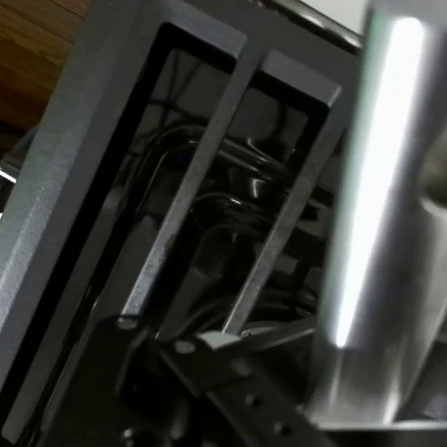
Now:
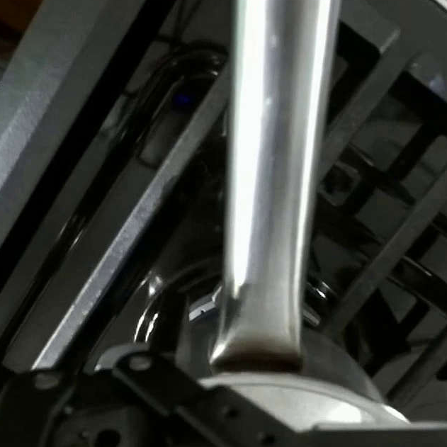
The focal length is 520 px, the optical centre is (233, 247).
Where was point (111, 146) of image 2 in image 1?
[116, 216]
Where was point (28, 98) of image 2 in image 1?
[44, 187]
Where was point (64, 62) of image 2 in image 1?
[70, 154]
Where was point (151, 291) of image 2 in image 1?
hidden
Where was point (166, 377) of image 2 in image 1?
on the gripper
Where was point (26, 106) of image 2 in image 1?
[43, 194]
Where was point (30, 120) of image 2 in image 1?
[46, 206]
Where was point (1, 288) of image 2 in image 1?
[35, 355]
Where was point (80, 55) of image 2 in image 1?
[82, 147]
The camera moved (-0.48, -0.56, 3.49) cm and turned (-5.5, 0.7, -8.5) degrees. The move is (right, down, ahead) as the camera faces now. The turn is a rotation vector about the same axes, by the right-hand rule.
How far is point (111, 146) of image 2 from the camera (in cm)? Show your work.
In image 1: (116, 216)
Lens distortion: small
Without the rotation = (116, 216) rotated by (5.5, -0.7, 8.5) degrees = (118, 148)
Shift in x = 118 - 111 = 7 px, too small to triangulate
Estimated depth ≈ 25.4 cm
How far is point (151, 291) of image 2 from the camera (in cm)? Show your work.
In image 1: hidden, so can't triangulate
Estimated depth ≈ 30.7 cm
